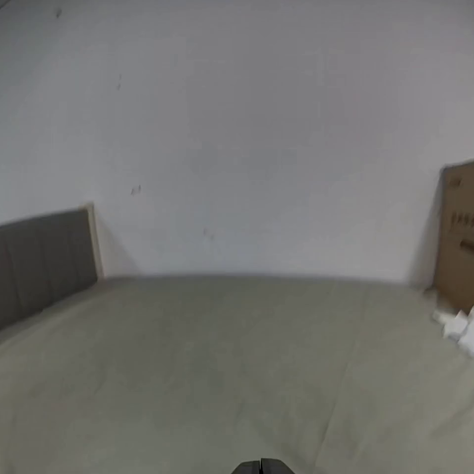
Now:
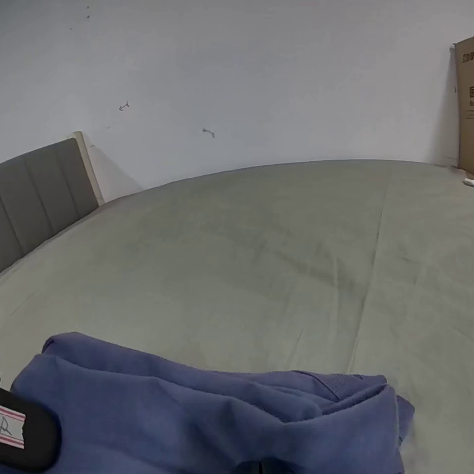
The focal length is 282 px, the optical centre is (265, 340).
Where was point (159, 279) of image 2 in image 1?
[157, 425]
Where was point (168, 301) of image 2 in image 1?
[165, 453]
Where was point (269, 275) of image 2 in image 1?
[242, 445]
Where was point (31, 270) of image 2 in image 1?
[33, 351]
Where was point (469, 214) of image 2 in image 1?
[422, 370]
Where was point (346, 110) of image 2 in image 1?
[336, 229]
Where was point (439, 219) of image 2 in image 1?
[392, 381]
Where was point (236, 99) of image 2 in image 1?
[238, 205]
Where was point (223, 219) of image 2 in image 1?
[211, 359]
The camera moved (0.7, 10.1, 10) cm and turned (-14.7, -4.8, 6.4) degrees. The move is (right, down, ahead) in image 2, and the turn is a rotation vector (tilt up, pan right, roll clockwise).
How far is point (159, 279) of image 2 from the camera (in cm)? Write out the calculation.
In image 1: (157, 425)
Lens distortion: too large to triangulate
Depth by eye ≈ 28.8 cm
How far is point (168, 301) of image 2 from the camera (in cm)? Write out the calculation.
In image 1: (165, 453)
Lens distortion: too large to triangulate
Depth by eye ≈ 25.0 cm
